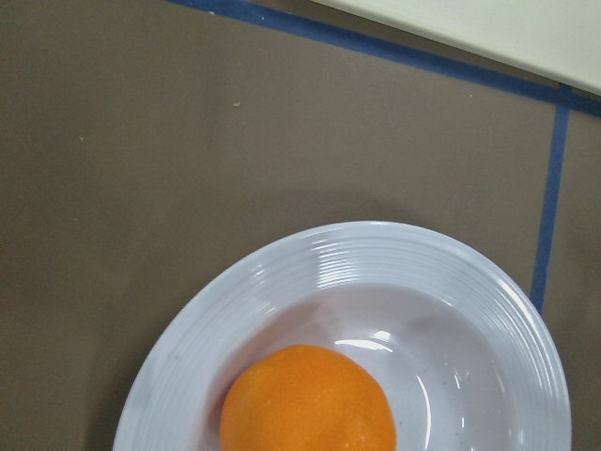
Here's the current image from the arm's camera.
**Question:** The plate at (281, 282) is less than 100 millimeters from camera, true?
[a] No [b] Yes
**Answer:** a

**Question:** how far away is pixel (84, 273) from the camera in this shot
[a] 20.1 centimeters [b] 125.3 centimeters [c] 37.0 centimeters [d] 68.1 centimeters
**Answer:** a

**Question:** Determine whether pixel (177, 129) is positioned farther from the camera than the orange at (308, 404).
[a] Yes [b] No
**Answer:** a

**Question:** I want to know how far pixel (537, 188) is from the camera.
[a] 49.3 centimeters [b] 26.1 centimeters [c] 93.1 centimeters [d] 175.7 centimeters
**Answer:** b

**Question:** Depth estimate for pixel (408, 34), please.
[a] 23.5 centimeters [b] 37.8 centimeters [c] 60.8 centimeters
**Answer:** a

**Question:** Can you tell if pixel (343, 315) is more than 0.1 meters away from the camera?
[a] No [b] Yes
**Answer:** b

